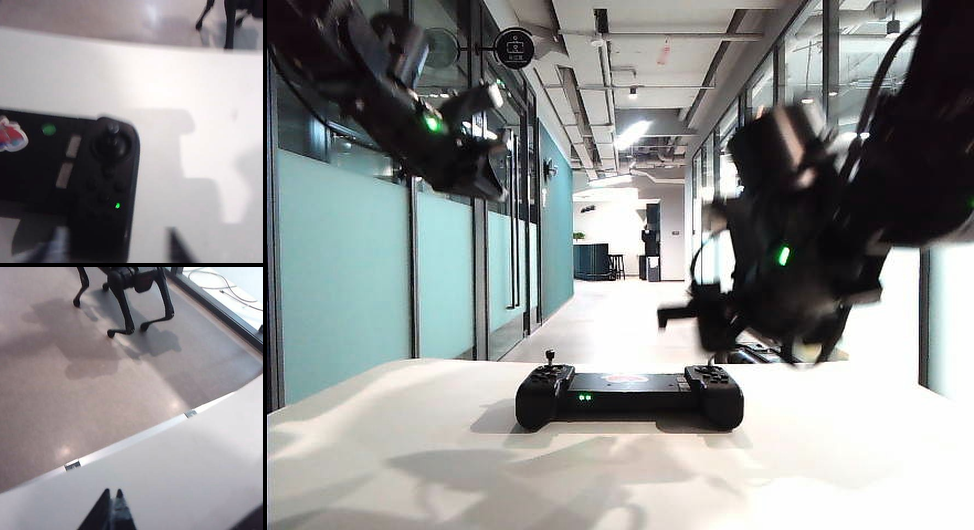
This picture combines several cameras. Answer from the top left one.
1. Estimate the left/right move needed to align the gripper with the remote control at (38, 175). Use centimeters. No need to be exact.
6 cm left.
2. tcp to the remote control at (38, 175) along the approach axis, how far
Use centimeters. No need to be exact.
Around 8 cm forward.
